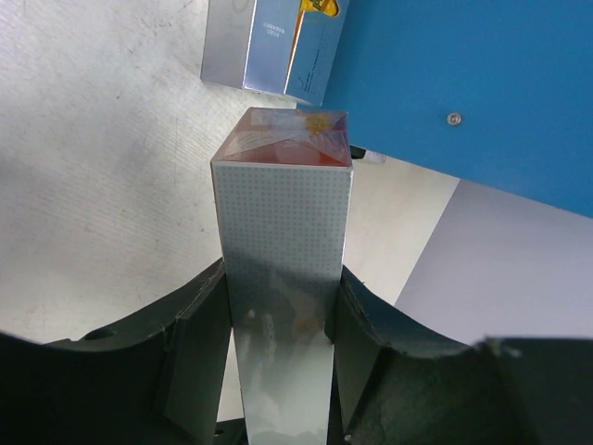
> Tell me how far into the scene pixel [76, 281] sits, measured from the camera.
9.1 in
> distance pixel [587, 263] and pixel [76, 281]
32.7 in
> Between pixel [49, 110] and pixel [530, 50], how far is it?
10.6 in
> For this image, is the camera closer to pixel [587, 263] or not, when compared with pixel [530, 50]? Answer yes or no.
no
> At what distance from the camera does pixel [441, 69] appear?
9.5 in
